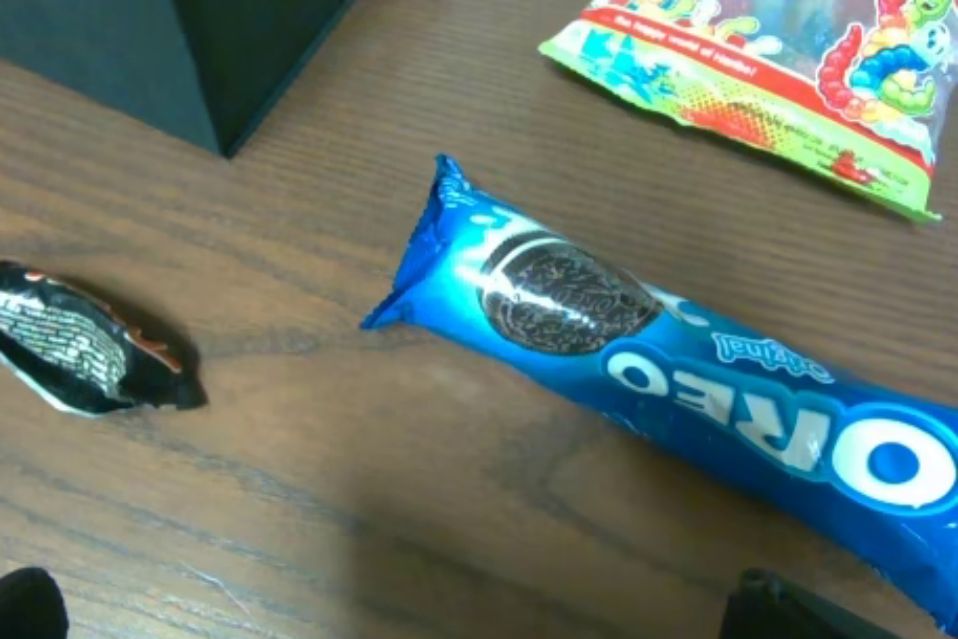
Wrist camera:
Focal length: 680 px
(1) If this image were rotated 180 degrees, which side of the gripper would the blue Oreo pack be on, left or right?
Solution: left
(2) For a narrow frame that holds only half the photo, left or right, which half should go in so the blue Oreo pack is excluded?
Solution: left
